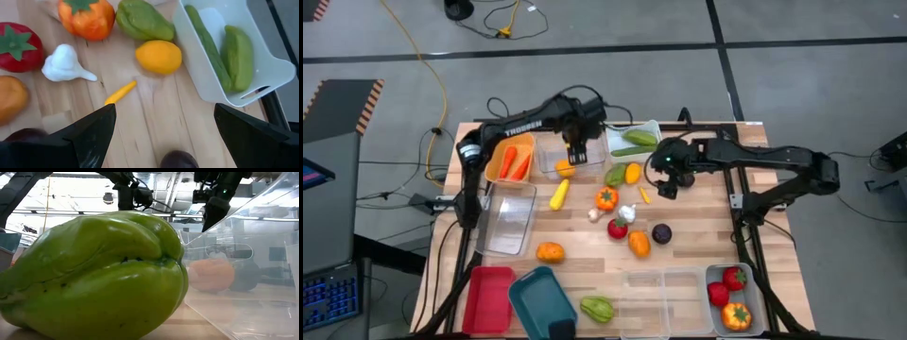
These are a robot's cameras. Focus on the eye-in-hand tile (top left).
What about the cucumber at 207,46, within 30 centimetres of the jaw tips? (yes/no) Yes
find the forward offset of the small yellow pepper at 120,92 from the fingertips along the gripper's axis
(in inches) 5.4 inches ahead.
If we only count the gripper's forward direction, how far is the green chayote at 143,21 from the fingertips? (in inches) That'd be 5.9 inches.
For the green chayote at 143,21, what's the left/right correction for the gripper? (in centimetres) For the green chayote at 143,21: 2.4 centimetres left.
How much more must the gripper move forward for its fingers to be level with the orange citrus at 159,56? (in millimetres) 142 millimetres from the fingertips.
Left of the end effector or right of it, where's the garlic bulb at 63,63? Looks like left.
